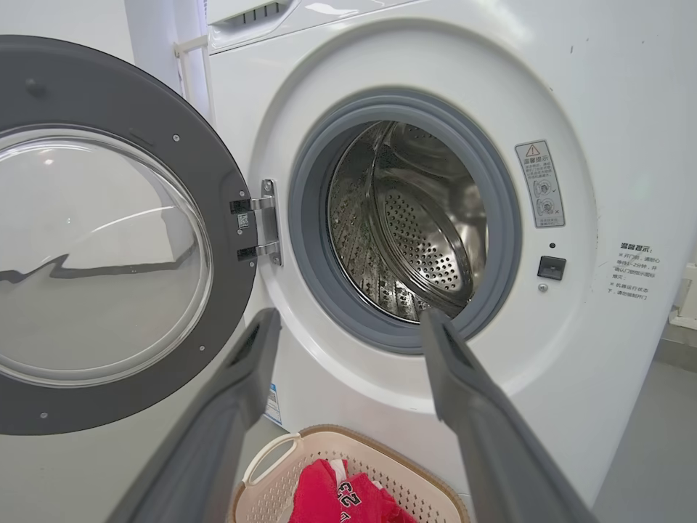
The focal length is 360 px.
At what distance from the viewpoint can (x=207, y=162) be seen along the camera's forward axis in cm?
49.6

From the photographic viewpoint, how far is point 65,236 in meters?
0.40

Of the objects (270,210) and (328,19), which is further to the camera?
(270,210)

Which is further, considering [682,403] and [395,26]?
[682,403]

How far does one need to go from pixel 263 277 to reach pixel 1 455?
29.21 inches

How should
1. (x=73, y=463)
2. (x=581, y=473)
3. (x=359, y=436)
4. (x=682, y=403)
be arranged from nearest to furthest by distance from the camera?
(x=581, y=473) < (x=359, y=436) < (x=73, y=463) < (x=682, y=403)

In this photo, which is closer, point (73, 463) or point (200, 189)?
point (200, 189)

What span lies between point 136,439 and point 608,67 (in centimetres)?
98.6

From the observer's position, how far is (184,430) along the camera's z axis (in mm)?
67

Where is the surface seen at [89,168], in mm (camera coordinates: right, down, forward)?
(-294, -106, 398)

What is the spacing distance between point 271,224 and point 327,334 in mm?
203

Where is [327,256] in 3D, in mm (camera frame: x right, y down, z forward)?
(-38, -9, 625)

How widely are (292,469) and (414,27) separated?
0.62 meters

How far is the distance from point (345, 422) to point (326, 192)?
15.41 inches

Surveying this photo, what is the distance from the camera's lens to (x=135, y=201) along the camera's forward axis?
1.420ft

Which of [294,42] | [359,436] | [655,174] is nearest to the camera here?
[655,174]

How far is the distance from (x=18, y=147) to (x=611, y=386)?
0.65 m

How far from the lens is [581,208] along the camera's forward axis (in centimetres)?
32.9

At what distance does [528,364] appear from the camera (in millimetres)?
391

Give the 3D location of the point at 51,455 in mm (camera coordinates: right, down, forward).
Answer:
(-649, 422, 704)

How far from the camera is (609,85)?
286mm

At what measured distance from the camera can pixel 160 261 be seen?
1.544 ft

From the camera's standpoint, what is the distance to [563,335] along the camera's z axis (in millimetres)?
360
